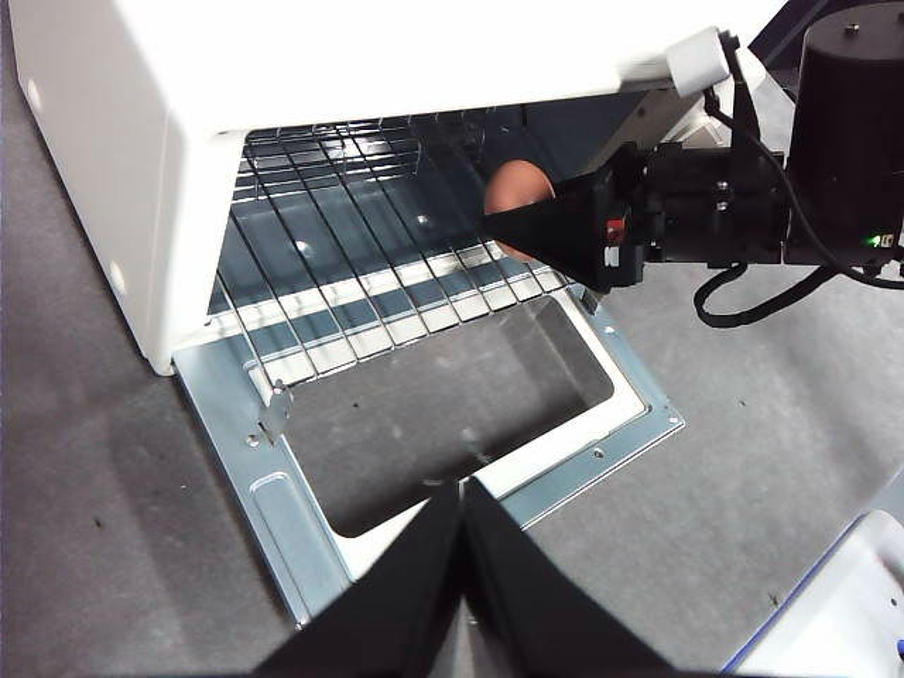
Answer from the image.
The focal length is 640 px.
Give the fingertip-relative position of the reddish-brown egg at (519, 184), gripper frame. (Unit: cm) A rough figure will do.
Right 3 centimetres, up 3 centimetres, forward 28 centimetres
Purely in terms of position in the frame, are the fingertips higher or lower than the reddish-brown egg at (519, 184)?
Lower
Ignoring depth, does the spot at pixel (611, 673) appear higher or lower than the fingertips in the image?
Lower
